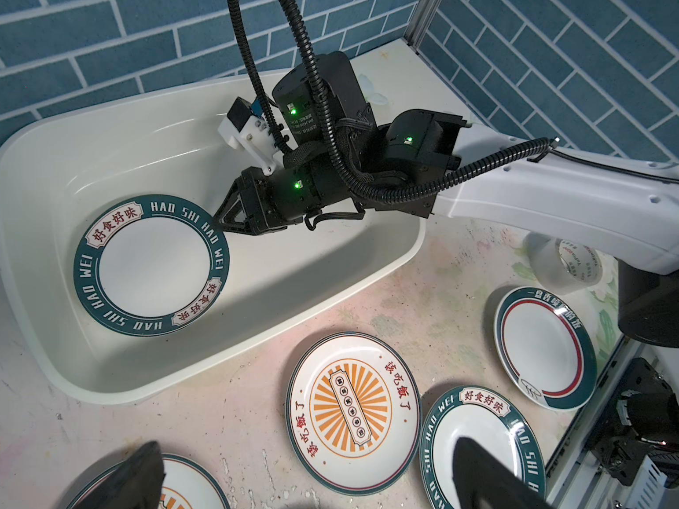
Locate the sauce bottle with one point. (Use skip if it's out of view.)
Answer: skip
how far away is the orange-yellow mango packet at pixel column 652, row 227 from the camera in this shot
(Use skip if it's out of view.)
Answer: skip
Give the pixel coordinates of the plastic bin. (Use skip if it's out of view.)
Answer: column 114, row 394
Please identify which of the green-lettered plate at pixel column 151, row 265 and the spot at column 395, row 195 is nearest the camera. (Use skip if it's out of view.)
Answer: the spot at column 395, row 195
